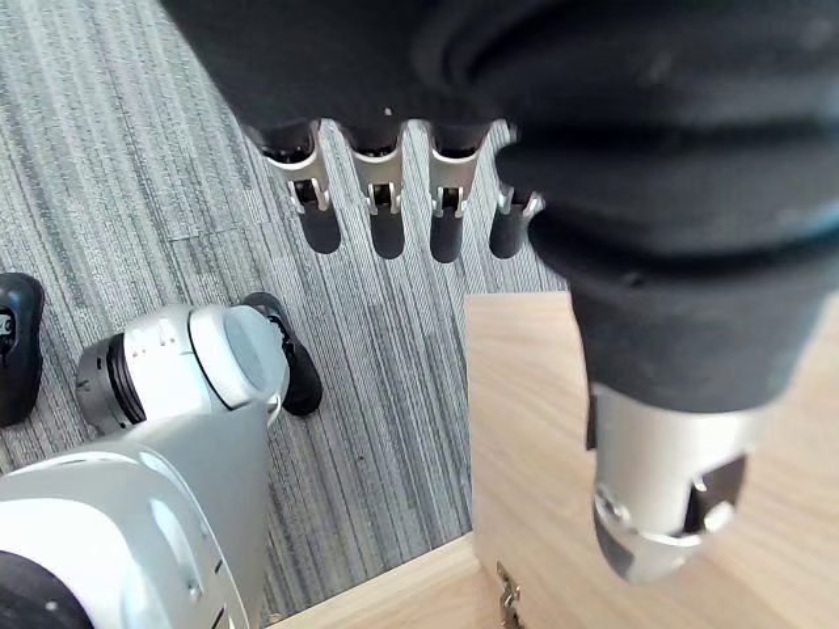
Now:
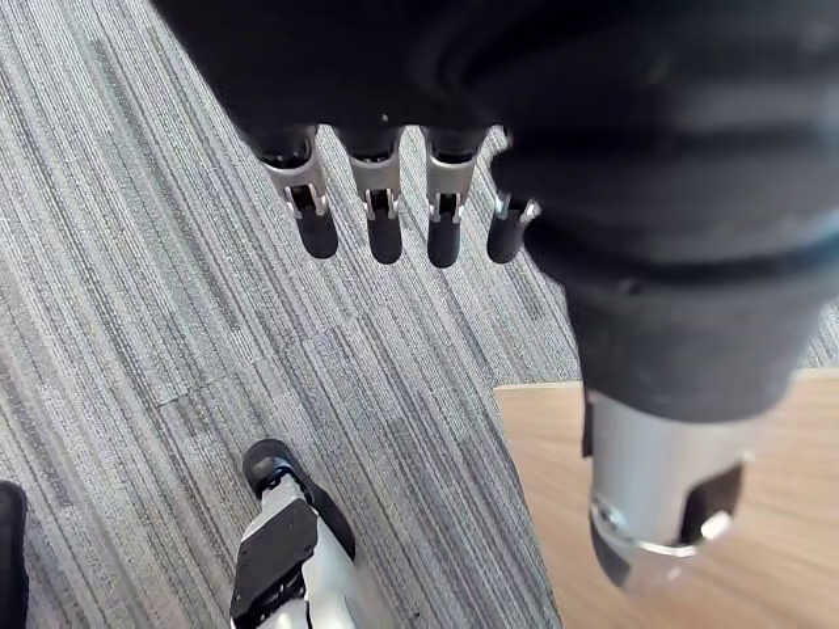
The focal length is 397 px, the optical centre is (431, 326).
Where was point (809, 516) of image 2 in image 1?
hidden
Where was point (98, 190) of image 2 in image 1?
[136, 20]
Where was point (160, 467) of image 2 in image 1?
[167, 293]
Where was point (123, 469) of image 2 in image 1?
[135, 288]
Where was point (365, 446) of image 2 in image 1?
[345, 319]
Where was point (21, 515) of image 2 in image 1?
[40, 305]
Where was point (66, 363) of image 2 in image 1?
[92, 182]
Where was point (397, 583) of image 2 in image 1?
[351, 431]
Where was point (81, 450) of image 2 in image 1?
[99, 263]
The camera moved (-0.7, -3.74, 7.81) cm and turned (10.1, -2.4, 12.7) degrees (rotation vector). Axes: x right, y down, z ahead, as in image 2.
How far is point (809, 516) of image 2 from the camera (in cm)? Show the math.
Match in image 1: hidden, so can't triangulate
Depth: about 20.7 cm
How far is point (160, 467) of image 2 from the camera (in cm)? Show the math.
Match in image 1: (167, 293)
Lens distortion: small
Without the rotation = (167, 293) rotated by (-10.1, 2.4, -12.7) degrees = (194, 419)
Shift in y = 419 - 467 = -48 px
Pixels from centre = 419 - 326 = 93 px
Depth = (focal length * move down - pixels from centre * move ahead) / shift = (397 * (-3.74) - 93 * 7.81) / (-48) = (-1484.78 - 726.33) / (-48) = -2211.11 / (-48) = 46.1 cm
